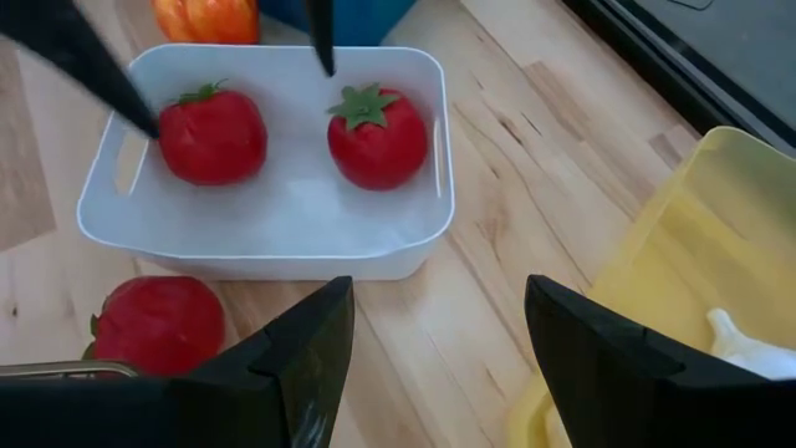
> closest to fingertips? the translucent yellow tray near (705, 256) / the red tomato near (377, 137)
The red tomato.
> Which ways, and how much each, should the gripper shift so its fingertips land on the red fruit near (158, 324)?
13.4 centimeters left, 6.5 centimeters down, 8.0 centimeters forward.
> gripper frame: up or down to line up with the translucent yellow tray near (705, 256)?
Down.
